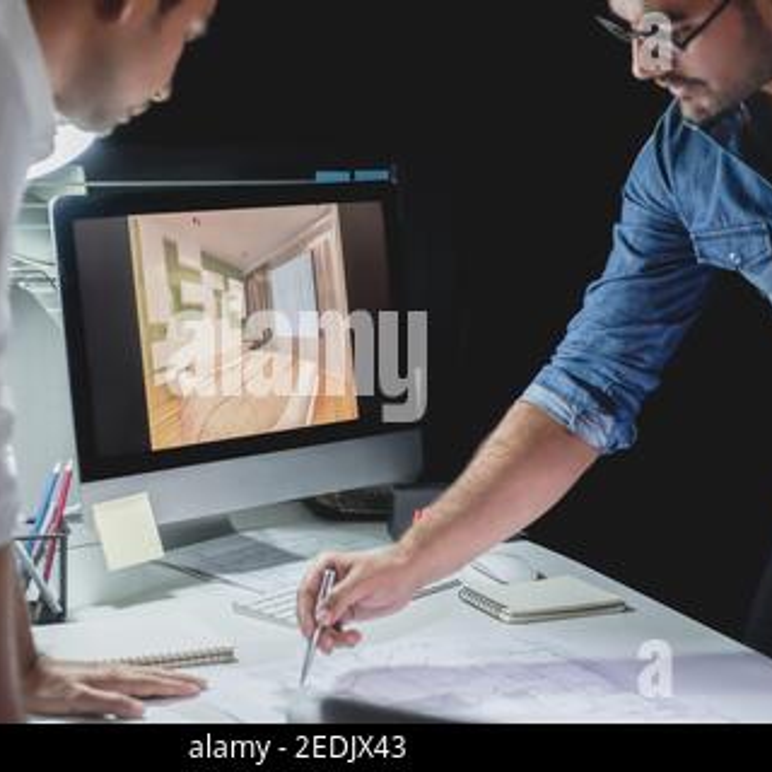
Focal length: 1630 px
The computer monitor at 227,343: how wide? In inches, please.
~20.0 inches
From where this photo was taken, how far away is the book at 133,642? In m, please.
~1.834 metres
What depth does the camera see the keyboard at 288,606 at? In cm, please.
~191.6 centimetres
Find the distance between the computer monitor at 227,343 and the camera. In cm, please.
~208.5 centimetres
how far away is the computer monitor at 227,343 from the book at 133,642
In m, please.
~0.436 metres
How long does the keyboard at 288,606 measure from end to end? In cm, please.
~26.6 centimetres
